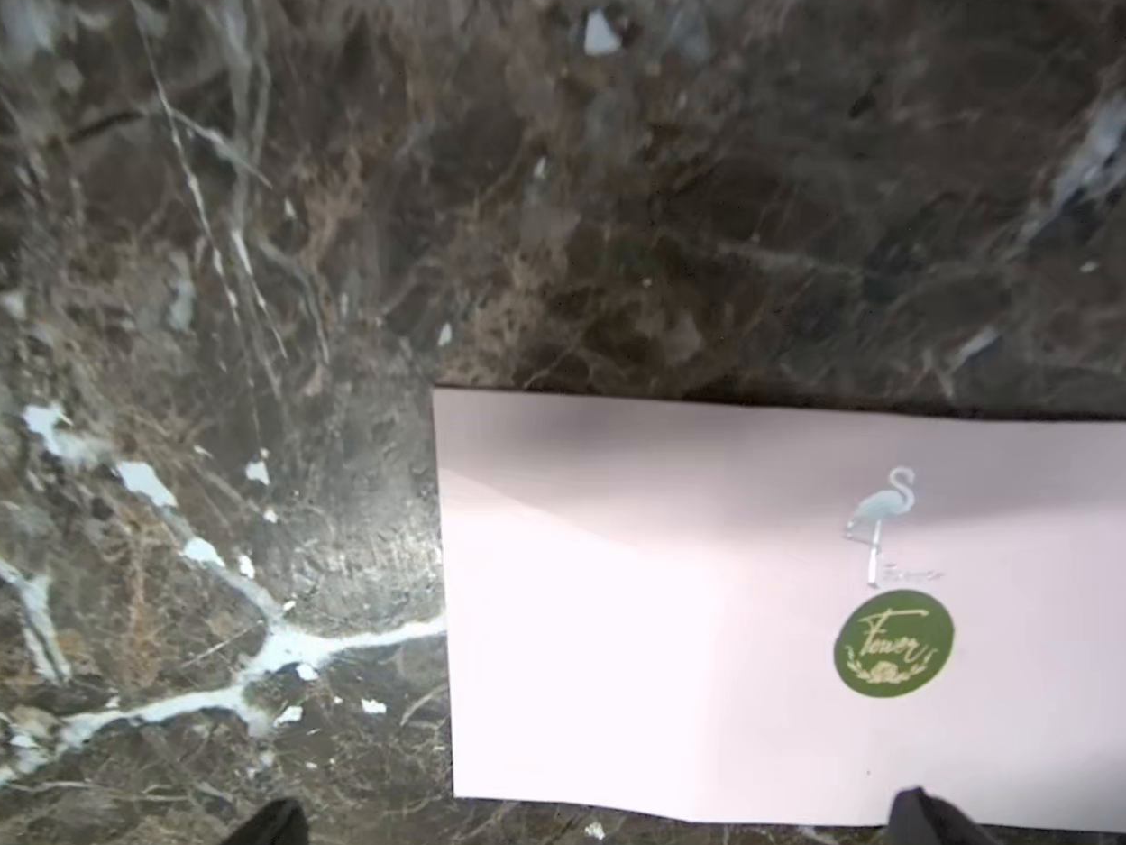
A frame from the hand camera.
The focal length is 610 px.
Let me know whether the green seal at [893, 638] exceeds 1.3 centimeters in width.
yes
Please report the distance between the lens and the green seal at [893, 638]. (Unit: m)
0.158 meters
